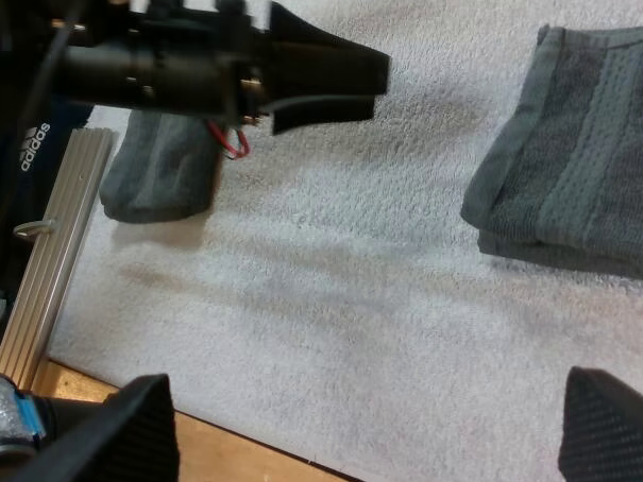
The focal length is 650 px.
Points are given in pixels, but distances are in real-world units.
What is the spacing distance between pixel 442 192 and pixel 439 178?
0.036ft

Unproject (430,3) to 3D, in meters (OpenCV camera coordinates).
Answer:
(0.084, -0.183, 0.503)

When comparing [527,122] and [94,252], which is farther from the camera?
[94,252]

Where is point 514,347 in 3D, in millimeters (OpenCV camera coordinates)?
(116, 64, 386)

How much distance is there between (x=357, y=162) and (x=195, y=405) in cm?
25.2

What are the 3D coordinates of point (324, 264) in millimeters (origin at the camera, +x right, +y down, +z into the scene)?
(3, 19, 506)

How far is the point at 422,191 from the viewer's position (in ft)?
1.517

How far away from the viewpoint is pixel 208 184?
639 millimetres

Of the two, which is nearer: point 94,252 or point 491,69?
point 491,69

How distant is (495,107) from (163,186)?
350 mm

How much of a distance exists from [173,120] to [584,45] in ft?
1.319

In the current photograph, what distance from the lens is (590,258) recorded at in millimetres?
369

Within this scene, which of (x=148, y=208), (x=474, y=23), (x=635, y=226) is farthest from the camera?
(x=148, y=208)

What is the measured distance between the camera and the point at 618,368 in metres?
0.346

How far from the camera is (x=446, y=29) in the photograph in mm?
487

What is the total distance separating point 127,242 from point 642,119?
521 mm

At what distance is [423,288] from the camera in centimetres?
44.0

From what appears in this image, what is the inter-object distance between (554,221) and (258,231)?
0.899 feet

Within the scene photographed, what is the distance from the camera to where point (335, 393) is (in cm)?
46.6

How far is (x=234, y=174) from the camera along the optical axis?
0.610 metres

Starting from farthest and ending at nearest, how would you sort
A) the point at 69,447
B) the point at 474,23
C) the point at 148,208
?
the point at 148,208, the point at 474,23, the point at 69,447

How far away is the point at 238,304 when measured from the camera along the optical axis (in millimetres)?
561

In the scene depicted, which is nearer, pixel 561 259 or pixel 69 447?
pixel 69 447
